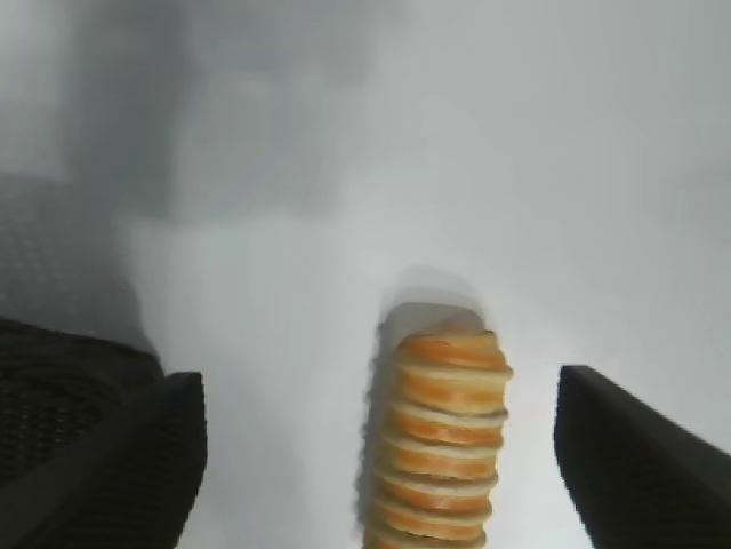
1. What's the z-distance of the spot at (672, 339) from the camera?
0.34 m
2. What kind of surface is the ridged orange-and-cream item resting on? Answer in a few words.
A smooth white surface
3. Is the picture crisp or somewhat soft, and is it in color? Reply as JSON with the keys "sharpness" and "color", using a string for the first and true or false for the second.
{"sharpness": "somewhat soft", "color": true}
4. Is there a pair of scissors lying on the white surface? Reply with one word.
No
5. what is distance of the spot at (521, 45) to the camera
0.34 m
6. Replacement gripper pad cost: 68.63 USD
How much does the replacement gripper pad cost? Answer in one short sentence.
The replacement gripper pad costs 68.63 USD.
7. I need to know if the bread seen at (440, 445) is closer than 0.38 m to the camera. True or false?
true
